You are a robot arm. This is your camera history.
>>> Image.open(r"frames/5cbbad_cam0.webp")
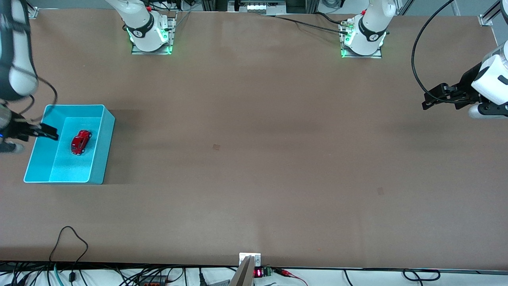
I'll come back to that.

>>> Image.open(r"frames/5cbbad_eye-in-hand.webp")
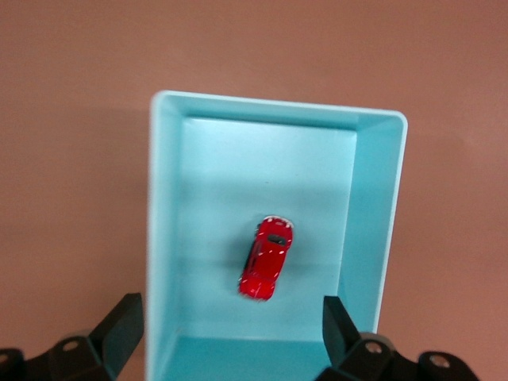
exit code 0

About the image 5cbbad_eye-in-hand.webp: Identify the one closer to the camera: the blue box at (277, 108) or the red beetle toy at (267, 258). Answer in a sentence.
Of the blue box at (277, 108) and the red beetle toy at (267, 258), the camera is closer to the blue box.
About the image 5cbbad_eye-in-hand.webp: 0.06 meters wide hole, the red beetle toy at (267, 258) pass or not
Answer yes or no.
yes
